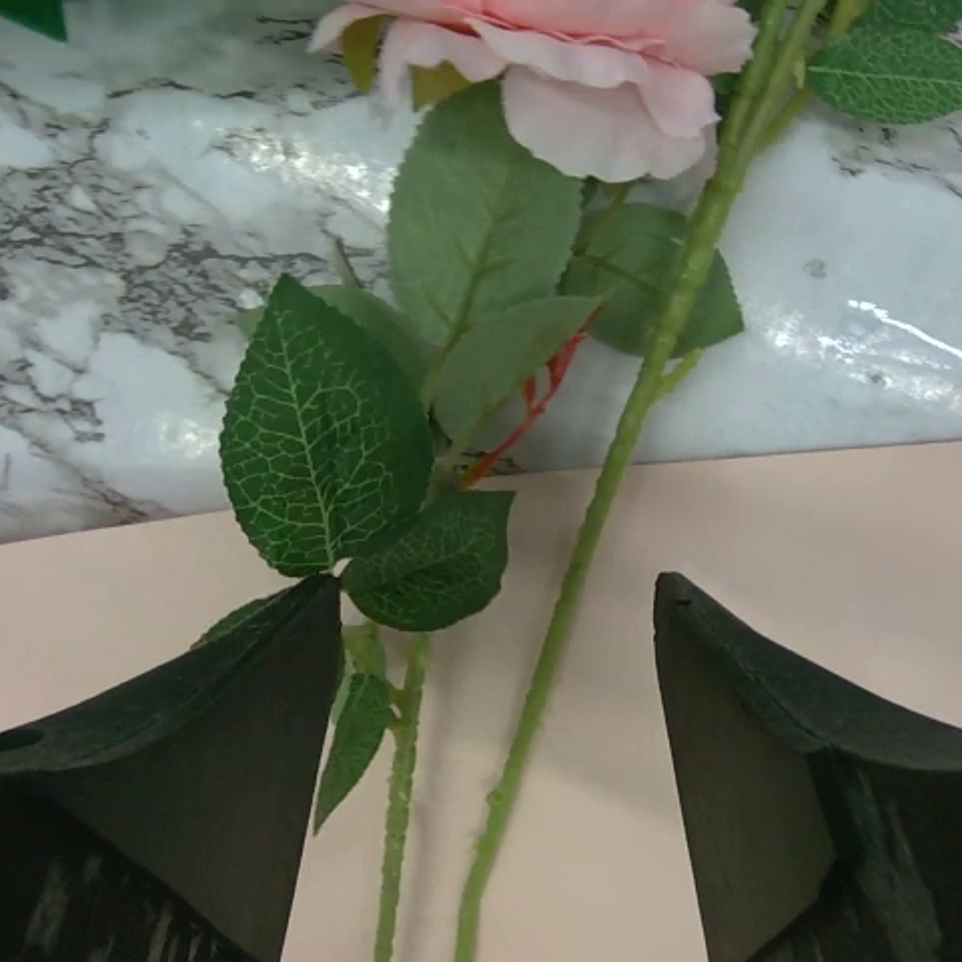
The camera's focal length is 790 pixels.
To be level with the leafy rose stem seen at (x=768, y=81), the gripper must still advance 7.5 cm.
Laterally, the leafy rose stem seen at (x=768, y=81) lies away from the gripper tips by 5.3 cm right.
